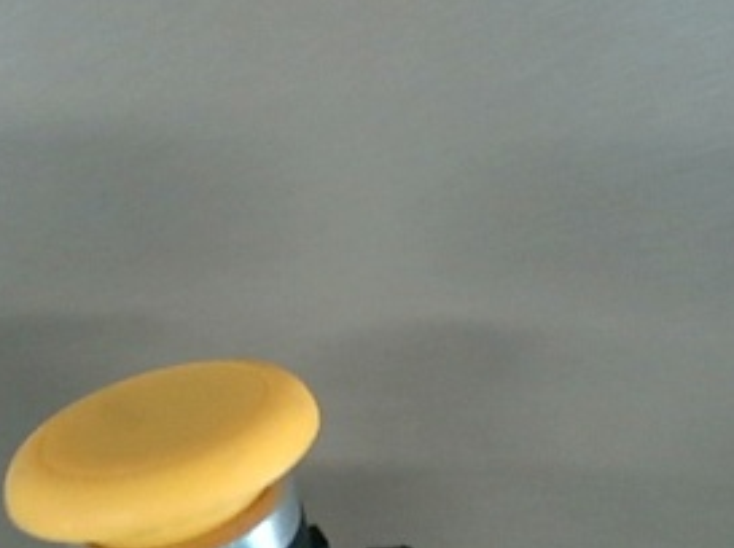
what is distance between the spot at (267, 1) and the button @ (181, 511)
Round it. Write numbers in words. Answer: eleven centimetres
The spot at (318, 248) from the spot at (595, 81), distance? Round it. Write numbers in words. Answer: six centimetres
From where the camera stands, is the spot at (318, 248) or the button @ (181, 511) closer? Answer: the button @ (181, 511)
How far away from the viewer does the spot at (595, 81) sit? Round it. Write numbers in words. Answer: twenty centimetres
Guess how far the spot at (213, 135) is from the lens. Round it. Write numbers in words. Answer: twenty centimetres
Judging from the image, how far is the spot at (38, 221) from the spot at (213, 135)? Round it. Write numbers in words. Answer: four centimetres
